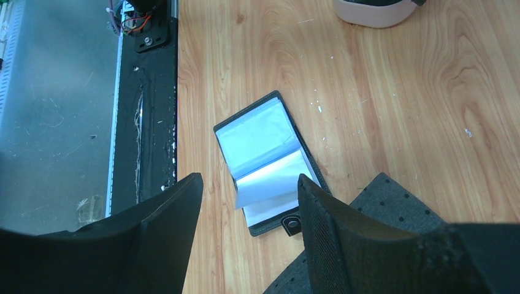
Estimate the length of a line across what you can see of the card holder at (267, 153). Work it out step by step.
Actual span ≈ 10.2 cm
Edge pixels: (235, 188), (308, 150)
Apparent span = √((308 − 235)² + (188 − 150)²) = 82 px
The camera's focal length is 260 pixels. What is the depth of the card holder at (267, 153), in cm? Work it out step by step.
Distance = focal length × actual span / apparent span = 260 × 10.2 / 82 = 32.3 cm
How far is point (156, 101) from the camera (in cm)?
42.7
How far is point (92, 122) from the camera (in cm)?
46.8
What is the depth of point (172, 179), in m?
0.380
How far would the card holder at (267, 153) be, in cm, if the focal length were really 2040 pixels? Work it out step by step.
Distance = focal length × actual span / apparent span = 2040 × 10.2 / 82 = 253.8 cm
